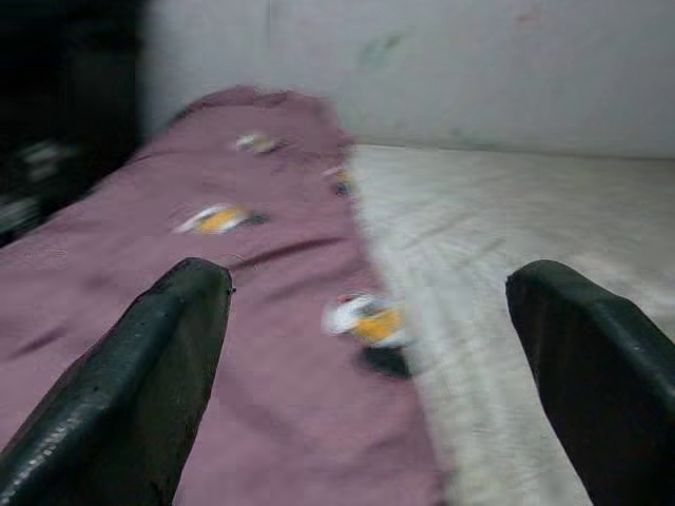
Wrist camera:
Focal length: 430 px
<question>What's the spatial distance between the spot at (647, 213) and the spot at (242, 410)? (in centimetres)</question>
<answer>Just about 91.5 cm.</answer>
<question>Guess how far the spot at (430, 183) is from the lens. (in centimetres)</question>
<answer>Close to 96.4 cm.</answer>
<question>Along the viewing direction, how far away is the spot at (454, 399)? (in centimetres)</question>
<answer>35.8 cm from the camera.</answer>
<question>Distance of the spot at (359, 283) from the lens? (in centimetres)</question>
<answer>48.3 cm.</answer>
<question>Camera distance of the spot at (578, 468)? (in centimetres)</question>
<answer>It's roughly 7.7 cm from the lens.</answer>
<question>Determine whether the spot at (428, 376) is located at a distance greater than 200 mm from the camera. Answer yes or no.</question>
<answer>yes</answer>
